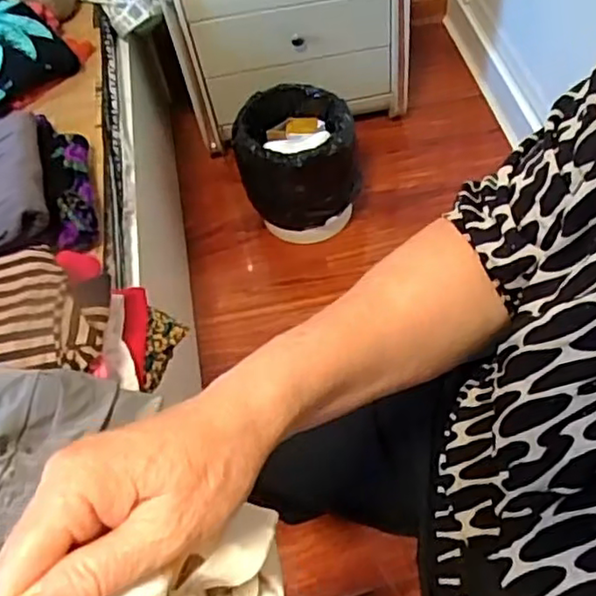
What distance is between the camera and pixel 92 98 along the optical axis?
1097 mm

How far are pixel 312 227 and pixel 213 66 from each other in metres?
0.398

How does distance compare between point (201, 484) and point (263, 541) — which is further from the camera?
point (263, 541)

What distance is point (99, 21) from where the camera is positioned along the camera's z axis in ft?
4.009

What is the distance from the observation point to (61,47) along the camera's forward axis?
110.3 cm

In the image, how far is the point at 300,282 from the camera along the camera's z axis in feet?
4.445

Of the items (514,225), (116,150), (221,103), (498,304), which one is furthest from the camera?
(221,103)

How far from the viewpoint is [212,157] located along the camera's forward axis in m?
1.544

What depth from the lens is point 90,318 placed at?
2.301ft

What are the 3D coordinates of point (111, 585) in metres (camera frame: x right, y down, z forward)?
(-0.066, 0.104, 0.262)

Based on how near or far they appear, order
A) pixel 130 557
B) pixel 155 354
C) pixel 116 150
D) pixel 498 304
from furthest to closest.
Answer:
pixel 116 150, pixel 155 354, pixel 498 304, pixel 130 557

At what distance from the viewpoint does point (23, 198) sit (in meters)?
0.848

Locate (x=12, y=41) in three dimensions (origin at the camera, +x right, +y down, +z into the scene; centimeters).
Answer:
(-44.6, -41.2, 108.0)

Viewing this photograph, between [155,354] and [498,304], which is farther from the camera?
[155,354]

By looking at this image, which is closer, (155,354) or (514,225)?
(514,225)

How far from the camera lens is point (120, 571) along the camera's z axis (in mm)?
262

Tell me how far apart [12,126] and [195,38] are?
502mm

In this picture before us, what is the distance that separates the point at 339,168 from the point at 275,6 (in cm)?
37.3

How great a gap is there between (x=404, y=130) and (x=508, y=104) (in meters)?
0.267

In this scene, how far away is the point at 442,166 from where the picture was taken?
58.25 inches

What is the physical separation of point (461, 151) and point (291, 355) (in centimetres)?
127.7

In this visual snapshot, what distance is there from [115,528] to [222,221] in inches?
48.48

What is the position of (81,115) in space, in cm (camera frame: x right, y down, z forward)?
(-33.6, -29.3, 107.2)
